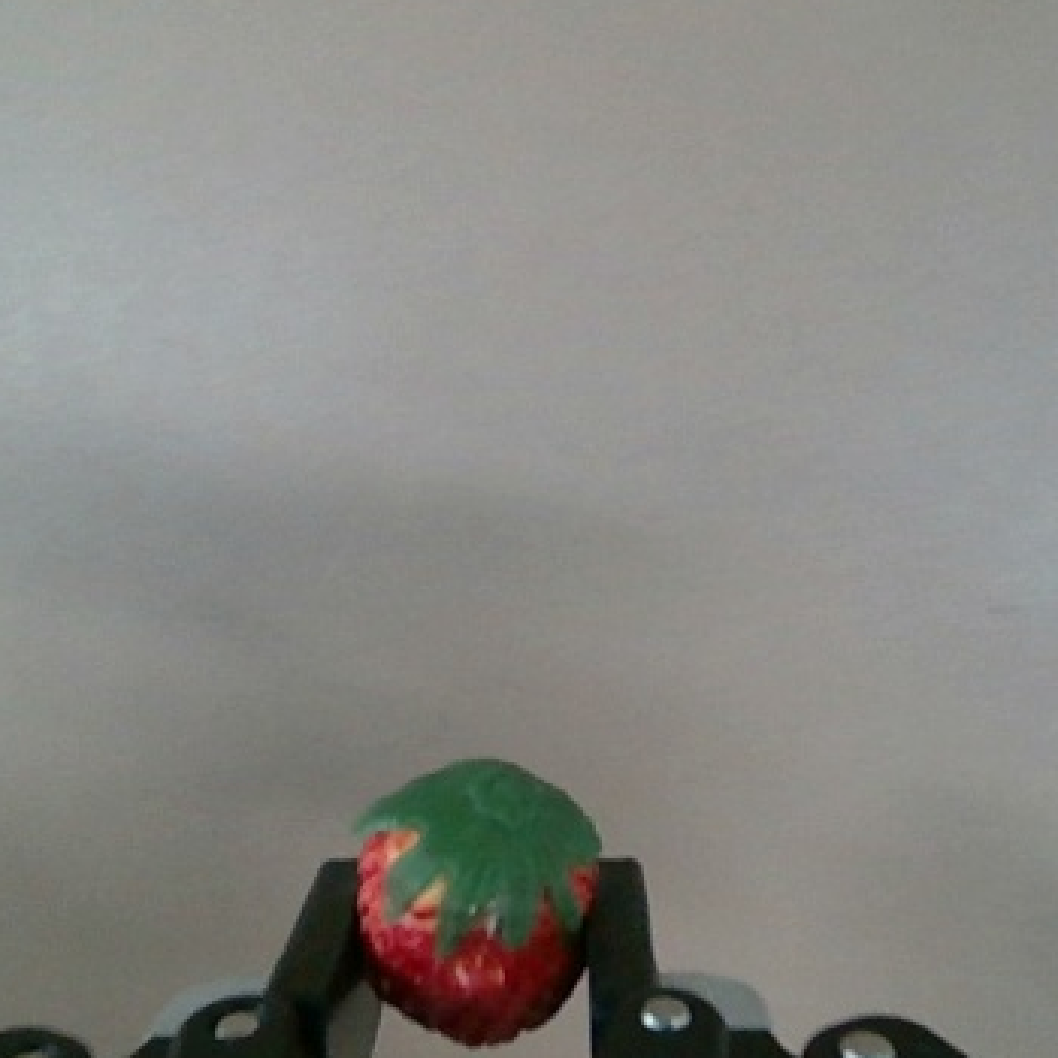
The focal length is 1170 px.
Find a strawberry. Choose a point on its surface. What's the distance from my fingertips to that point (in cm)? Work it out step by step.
Where the fingertips would meet: pixel (480, 923), depth ≈ 16.4 cm
Strawberry: pixel (479, 853), depth ≈ 13.7 cm
Forward = object depth - fingertip depth = 13.7 - 16.4 = -2.7 cm
Right of the fingertips ≈ 0.2 cm
Down from the fingertips ≈ -1.8 cm
Distance = √(forward² + right² + down²) = √((-2.7)² + 0.2² + (-1.8)²) = 3.3 cm
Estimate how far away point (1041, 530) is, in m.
0.276
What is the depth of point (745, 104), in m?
0.290
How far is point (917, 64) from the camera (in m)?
0.283
